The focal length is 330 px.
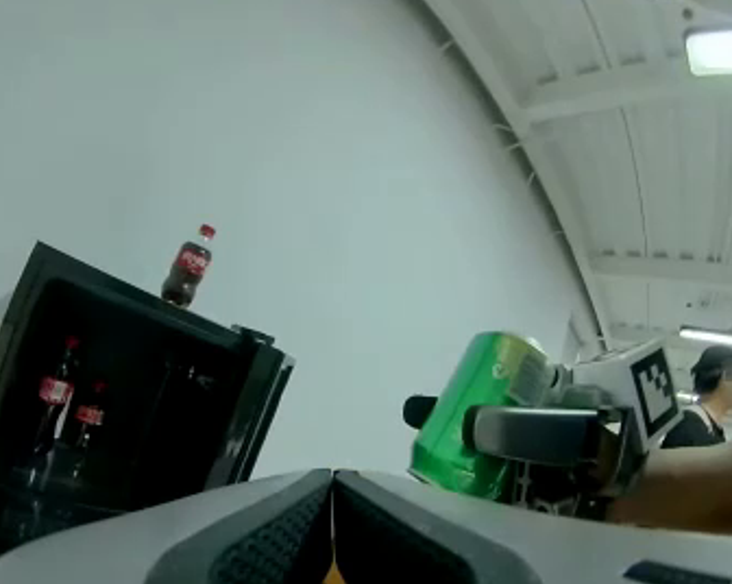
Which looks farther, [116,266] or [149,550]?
[116,266]

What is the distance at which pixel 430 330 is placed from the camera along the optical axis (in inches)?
57.35

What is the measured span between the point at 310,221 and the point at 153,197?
469mm

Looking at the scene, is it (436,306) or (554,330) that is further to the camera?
(554,330)

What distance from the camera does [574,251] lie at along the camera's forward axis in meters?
2.622

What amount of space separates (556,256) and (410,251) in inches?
75.10

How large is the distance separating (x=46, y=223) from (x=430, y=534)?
2.956ft

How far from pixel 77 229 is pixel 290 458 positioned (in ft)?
3.012

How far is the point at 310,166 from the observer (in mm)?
1014

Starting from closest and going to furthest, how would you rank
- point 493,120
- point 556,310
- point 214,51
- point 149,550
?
point 149,550, point 214,51, point 493,120, point 556,310

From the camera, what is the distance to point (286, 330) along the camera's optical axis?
3.188 ft

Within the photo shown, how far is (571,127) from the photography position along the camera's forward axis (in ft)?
5.864

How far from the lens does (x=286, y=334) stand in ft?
3.189

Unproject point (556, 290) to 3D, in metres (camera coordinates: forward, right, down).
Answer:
(2.658, 1.624, -0.025)

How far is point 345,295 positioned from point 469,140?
1147 mm

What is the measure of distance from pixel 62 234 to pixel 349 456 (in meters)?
1.167

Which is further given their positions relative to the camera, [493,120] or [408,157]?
[493,120]

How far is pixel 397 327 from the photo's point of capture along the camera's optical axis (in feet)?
4.303

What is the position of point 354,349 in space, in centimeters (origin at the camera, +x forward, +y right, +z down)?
(115.9, -4.1, 20.6)

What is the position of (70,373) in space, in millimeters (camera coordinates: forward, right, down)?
(452, -539, 145)

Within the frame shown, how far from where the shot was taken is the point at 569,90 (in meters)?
1.491

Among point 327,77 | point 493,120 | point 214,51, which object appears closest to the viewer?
point 214,51

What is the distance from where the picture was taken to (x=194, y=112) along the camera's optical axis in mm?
764
